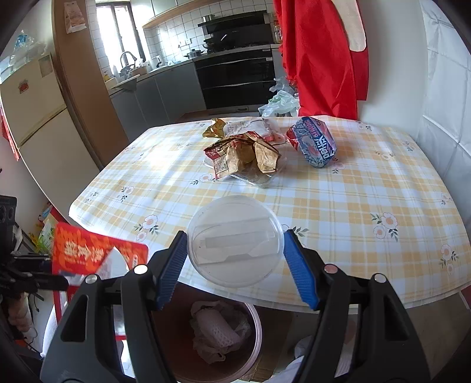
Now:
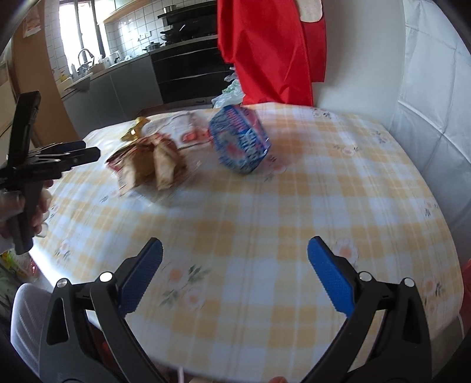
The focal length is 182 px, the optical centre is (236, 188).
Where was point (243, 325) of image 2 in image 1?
[334, 265]
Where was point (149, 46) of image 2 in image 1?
[191, 53]
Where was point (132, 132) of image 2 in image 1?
[211, 130]
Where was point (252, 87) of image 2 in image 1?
[310, 102]
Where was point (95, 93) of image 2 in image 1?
[141, 94]
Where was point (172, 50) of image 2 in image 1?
[215, 58]
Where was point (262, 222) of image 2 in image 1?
[336, 200]
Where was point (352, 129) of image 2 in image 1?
[387, 140]
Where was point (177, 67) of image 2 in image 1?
[220, 75]
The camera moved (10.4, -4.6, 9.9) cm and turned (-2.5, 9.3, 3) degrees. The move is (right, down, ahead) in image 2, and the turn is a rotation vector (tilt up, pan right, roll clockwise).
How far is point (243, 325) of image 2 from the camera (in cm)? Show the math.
In image 1: (334, 265)
Lens distortion: too large to triangulate
Estimated depth ≈ 15.0 cm
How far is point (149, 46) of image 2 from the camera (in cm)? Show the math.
In image 1: (191, 53)
Lens distortion: too large to triangulate
Estimated depth ≈ 159.7 cm
